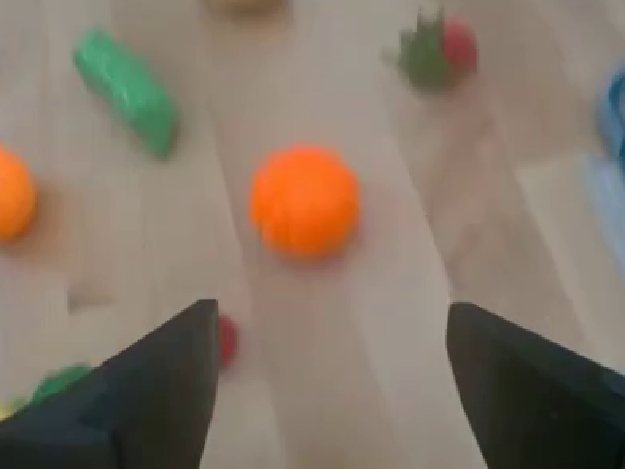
Can you tell how far the spot at pixel (576, 318) is from the camera (cm)? Approx. 22.9 centimeters.
How distant is the spot at pixel (624, 371) from the spot at pixel (498, 431) (cm)? Approx. 16.7 centimeters.
What's the camera's distance to the spot at pixel (501, 361) (cm)? Approx. 8.5 centimeters.
the camera and the spot at pixel (498, 431) more than 4 centimeters apart? Yes or no? Yes.
The spot at pixel (590, 58) is how far from the camera (cm)? Approx. 27.2 centimeters.
